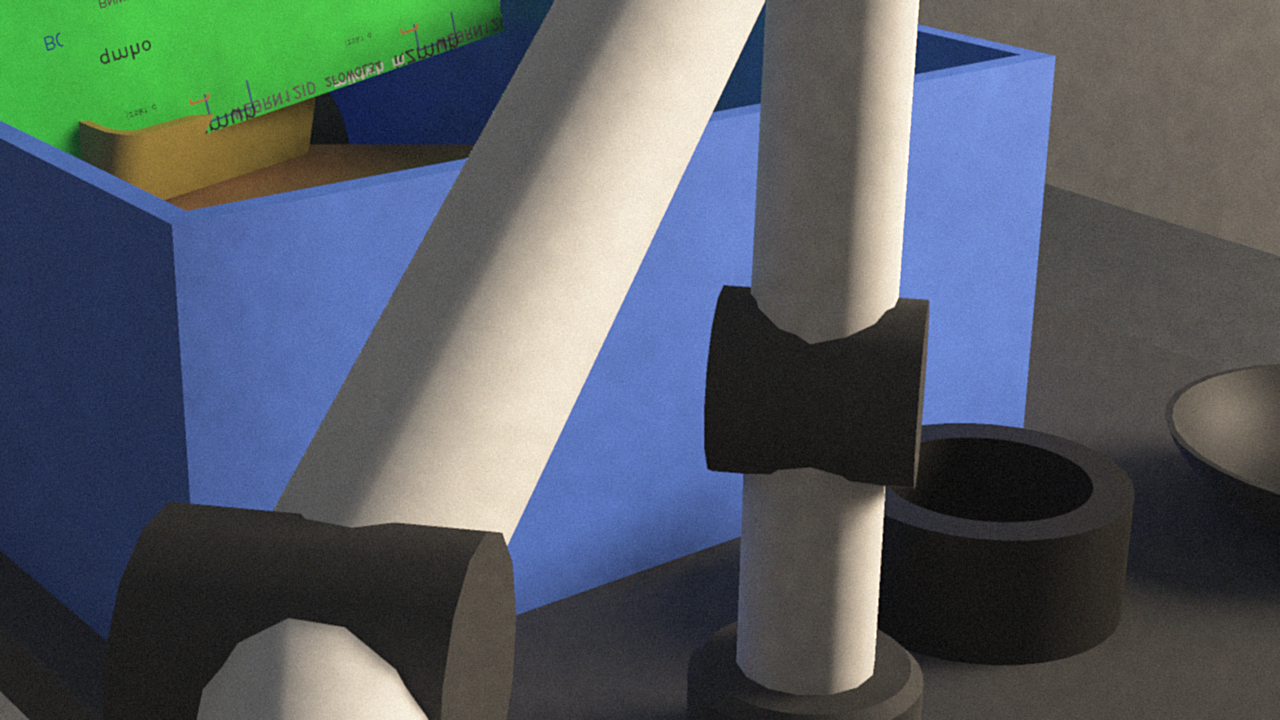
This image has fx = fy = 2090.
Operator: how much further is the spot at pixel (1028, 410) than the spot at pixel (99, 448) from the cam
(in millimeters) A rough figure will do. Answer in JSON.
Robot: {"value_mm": 248}
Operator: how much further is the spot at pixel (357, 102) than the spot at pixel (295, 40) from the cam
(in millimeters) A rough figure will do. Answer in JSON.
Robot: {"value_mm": 268}
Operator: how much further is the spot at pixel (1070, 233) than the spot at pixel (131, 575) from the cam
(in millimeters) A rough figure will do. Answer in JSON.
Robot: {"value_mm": 3544}
